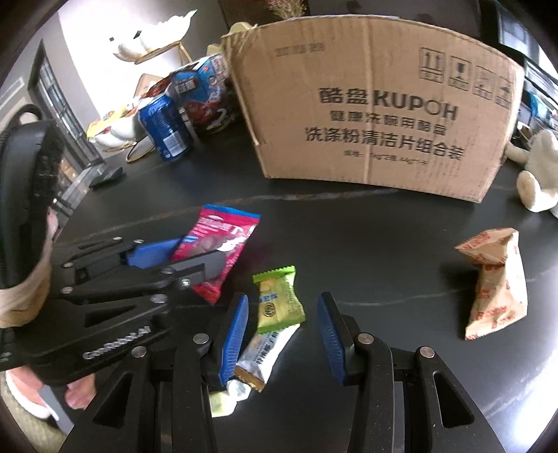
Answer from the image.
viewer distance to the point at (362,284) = 5.7 inches.
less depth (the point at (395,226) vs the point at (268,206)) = The point at (395,226).
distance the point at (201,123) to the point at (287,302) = 13.1 inches.
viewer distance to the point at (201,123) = 12.3 inches.
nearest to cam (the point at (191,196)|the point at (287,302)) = The point at (287,302).
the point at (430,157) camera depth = 5.3 inches.
